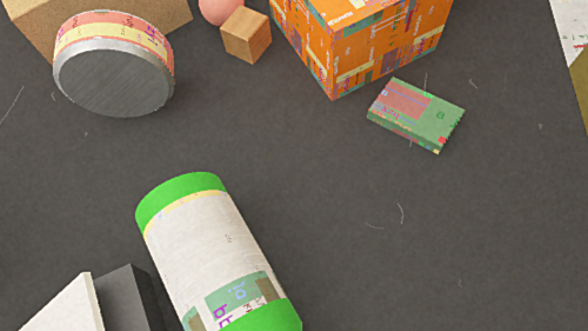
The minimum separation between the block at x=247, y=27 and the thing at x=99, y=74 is 0.045 meters.
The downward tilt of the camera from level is 63 degrees.
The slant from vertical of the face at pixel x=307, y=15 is 0 degrees.
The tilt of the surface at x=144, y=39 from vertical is 39 degrees.
